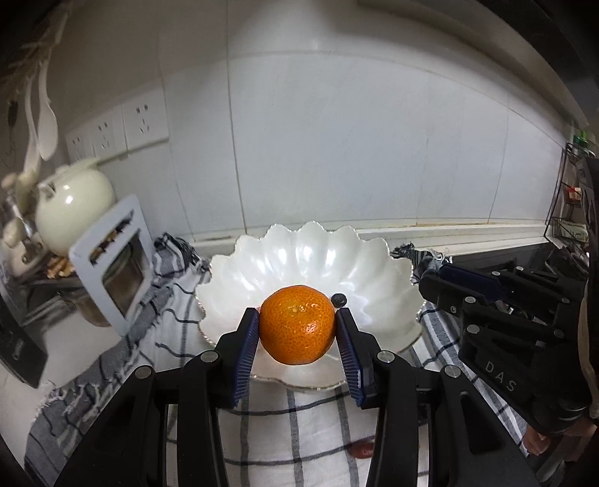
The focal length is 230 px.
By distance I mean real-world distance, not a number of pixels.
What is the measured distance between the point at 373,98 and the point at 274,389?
0.425 m

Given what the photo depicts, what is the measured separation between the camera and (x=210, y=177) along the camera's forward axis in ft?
1.127

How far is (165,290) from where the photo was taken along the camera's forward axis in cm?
32.6

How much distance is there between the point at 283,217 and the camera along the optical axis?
399 mm

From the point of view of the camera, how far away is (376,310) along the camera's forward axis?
29.7cm

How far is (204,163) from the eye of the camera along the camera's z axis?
0.329 metres

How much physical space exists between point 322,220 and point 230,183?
17.4 cm

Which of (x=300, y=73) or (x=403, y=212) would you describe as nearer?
(x=300, y=73)

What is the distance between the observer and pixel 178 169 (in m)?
0.326

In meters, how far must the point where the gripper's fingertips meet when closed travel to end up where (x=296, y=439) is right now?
0.154

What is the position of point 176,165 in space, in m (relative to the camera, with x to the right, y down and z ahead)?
(-0.197, -0.146, 0.322)

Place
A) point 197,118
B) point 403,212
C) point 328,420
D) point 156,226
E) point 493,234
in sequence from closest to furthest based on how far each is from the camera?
1. point 328,420
2. point 197,118
3. point 156,226
4. point 403,212
5. point 493,234

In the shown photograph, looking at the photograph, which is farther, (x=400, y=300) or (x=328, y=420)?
(x=400, y=300)

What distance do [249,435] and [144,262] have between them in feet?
1.100

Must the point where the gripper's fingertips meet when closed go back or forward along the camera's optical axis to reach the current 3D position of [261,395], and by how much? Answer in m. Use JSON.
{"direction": "forward", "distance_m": 0.086}

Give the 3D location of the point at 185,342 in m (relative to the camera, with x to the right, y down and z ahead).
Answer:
(-0.153, 0.120, 0.273)

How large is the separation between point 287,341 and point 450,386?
7.4cm

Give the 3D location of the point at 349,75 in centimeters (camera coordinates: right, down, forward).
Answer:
(8.1, -27.0, 26.4)

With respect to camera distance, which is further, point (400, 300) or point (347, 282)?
point (347, 282)

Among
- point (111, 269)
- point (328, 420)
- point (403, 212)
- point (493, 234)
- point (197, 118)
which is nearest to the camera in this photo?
point (328, 420)

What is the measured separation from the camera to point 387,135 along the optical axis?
0.324 m

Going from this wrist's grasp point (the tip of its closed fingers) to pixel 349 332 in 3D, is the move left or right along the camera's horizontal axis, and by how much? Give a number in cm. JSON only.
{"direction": "right", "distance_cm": 2.3}

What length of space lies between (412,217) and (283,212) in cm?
25.7

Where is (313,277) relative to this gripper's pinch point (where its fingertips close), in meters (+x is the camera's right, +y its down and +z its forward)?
(0.026, 0.002, 0.234)

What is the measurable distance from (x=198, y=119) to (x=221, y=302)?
0.897 feet

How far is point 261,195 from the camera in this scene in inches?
14.61

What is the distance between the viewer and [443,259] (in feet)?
1.266
